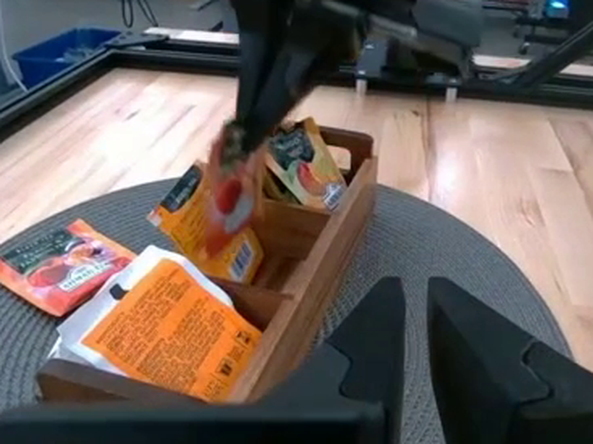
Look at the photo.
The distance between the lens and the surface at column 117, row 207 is sixteen inches.
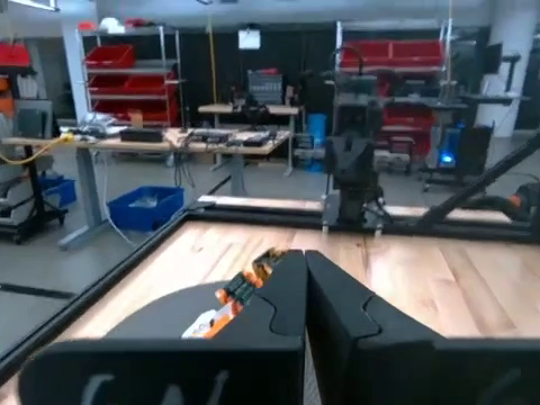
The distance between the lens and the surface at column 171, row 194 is one hundred twenty inches.
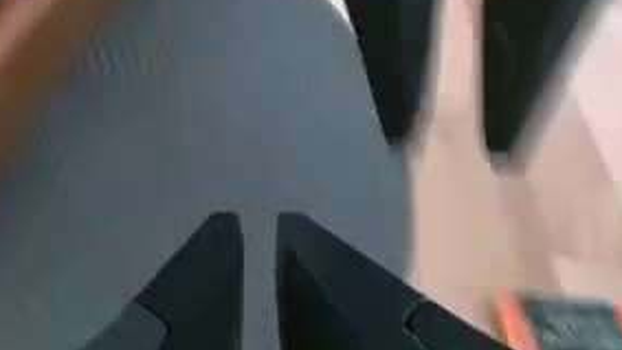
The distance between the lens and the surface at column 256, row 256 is ten inches.
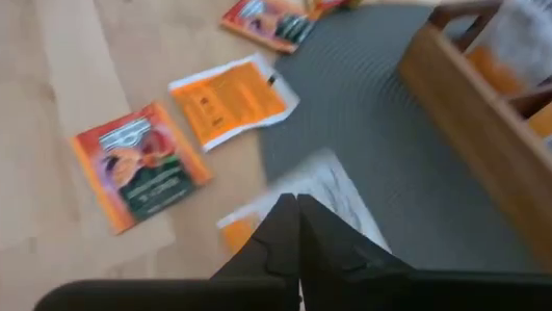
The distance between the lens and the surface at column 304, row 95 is eleven inches.
